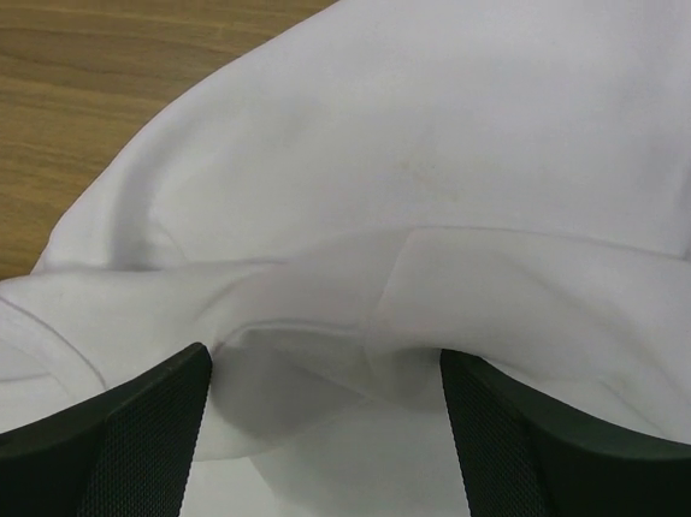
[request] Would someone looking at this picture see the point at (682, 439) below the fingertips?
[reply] Yes
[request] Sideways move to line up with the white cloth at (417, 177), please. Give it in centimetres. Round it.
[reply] Right 3 centimetres
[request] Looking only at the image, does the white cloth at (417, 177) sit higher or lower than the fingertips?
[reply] Higher
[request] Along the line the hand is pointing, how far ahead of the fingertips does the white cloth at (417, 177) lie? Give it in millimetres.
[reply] Approx. 56 millimetres
